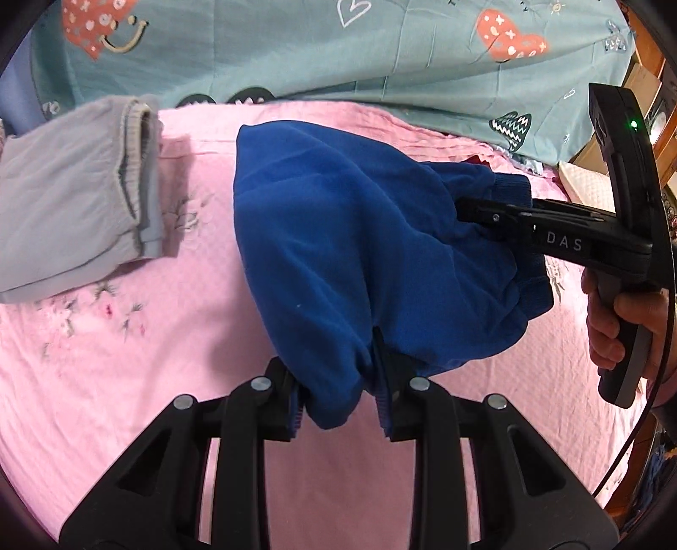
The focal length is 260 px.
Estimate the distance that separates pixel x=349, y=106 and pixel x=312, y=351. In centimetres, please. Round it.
32 cm
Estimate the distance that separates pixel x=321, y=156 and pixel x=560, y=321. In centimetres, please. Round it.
39 cm
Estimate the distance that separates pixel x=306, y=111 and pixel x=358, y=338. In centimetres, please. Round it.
30 cm
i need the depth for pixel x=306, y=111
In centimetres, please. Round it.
29 cm
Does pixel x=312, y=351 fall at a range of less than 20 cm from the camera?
yes
